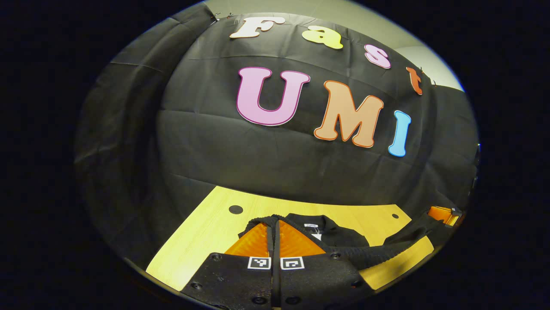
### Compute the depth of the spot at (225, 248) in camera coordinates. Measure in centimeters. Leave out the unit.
25.5

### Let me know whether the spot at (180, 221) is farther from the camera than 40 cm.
Yes.

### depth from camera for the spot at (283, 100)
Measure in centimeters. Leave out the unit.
49.7

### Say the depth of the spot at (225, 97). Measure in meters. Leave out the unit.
0.498

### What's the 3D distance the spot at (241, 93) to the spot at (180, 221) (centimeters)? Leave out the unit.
95.7

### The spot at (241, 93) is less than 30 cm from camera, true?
No.

